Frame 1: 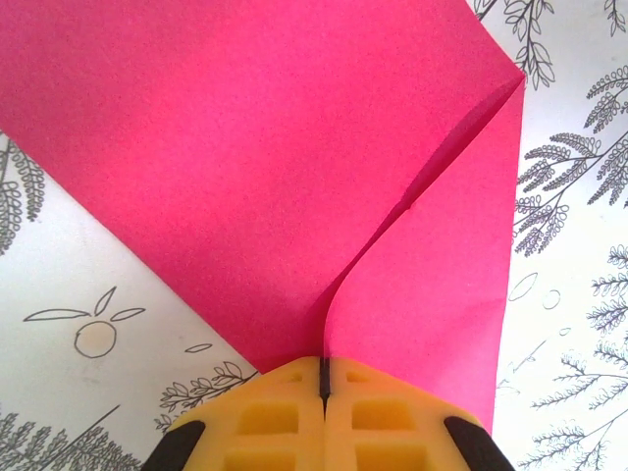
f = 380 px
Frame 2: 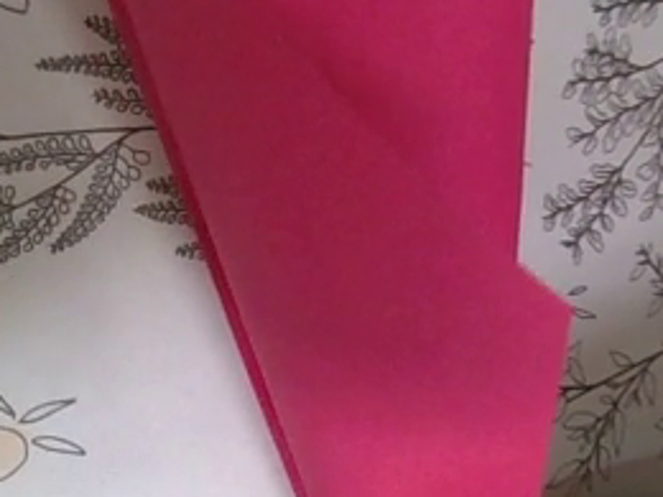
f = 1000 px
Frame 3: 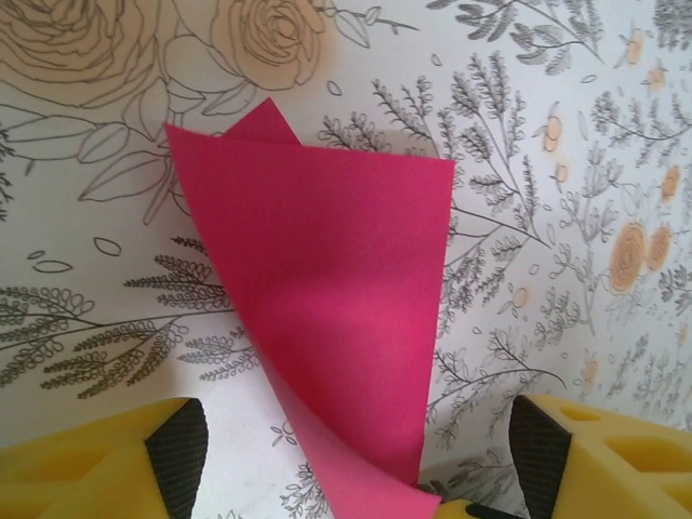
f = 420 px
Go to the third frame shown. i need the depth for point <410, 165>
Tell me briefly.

The camera is separated from point <410, 165> by 0.123 meters.

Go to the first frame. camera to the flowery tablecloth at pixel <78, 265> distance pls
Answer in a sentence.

The flowery tablecloth at pixel <78, 265> has a depth from the camera of 0.079 meters.

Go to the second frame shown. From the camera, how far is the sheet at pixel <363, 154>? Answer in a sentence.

Measured from the camera, the sheet at pixel <363, 154> is 0.121 meters away.

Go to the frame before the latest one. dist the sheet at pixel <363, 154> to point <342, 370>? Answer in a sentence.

Point <342, 370> lies at a distance from the sheet at pixel <363, 154> of about 0.028 meters.

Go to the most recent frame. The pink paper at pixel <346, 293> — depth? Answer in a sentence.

From where the picture was taken, the pink paper at pixel <346, 293> is about 0.118 meters away.

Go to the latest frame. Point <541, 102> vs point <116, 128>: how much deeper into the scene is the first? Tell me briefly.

The extra depth of point <541, 102> over point <116, 128> is 0.075 meters.

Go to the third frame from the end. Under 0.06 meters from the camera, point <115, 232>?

No.

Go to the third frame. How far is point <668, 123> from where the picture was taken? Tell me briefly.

Along the camera's viewing axis, point <668, 123> is 0.224 meters out.

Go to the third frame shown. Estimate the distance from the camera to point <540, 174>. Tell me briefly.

The distance between the lens and point <540, 174> is 0.167 meters.

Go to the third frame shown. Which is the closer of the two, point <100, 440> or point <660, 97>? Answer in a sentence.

Between point <100, 440> and point <660, 97>, the one closer to the camera is point <100, 440>.

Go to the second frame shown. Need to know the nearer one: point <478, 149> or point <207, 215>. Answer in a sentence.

Comparing point <478, 149> with point <207, 215>, the nearer to the camera is point <207, 215>.

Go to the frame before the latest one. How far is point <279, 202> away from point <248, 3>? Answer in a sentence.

The real-world distance between point <279, 202> and point <248, 3> is approximately 0.025 meters.

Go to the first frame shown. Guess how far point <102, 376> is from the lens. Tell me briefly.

The distance from the camera to point <102, 376> is 0.083 meters.

